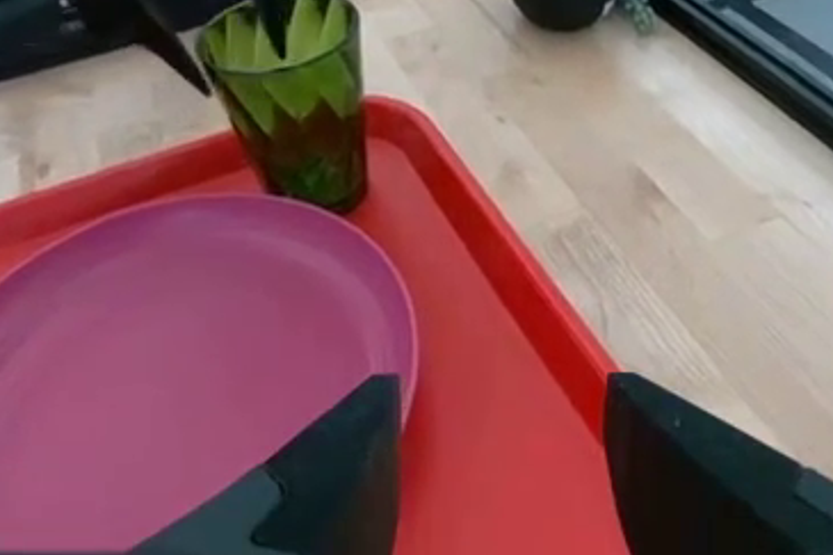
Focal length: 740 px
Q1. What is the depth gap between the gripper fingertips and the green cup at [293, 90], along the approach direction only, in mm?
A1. 303 mm

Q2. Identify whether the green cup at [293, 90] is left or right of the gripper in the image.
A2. left

